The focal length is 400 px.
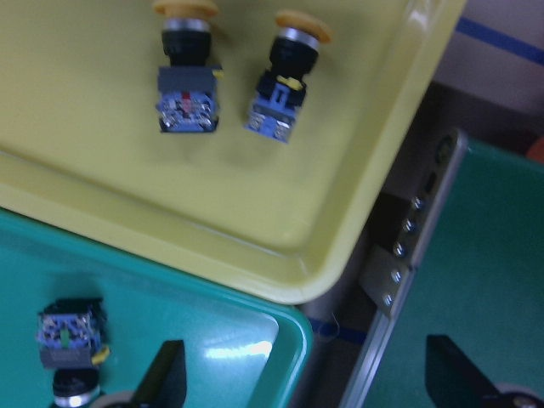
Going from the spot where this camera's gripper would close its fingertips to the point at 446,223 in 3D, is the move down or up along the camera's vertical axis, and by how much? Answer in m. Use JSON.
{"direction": "up", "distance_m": 0.047}

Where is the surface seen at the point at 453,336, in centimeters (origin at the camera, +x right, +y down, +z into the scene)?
(10.4, 7.7, 22.9)

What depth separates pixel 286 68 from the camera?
235 millimetres

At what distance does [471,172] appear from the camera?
8.40 inches

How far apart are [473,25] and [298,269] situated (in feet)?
0.669

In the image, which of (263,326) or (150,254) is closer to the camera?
(150,254)

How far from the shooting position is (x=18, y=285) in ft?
0.893

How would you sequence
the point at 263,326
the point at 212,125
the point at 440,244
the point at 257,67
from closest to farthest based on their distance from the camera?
the point at 440,244 < the point at 212,125 < the point at 257,67 < the point at 263,326

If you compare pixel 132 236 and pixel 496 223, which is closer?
pixel 496 223

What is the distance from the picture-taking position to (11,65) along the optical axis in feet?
0.813

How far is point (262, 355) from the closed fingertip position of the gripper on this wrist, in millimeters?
144

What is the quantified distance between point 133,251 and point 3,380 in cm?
15.2

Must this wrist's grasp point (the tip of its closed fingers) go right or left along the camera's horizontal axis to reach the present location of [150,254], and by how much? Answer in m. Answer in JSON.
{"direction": "left", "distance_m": 0.089}

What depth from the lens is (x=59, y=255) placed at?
269 millimetres

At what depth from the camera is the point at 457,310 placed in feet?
0.743

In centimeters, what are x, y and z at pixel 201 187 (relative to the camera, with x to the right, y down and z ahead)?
(-4.9, -1.1, 27.1)

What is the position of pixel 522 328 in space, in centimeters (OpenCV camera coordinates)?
(14.6, 7.3, 23.0)

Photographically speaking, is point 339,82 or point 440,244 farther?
point 339,82

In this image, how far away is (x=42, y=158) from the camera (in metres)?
0.259

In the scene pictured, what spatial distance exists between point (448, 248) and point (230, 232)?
139 millimetres

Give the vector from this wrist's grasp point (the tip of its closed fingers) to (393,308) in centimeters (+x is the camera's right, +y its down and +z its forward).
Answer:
(5.7, 0.2, 6.6)

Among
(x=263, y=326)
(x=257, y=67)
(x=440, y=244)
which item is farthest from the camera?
(x=263, y=326)

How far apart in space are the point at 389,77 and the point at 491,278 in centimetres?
13.8

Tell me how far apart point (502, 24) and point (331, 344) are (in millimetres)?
257

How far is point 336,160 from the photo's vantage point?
275 millimetres

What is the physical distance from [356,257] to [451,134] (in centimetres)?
11.1

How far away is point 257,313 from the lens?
0.937ft
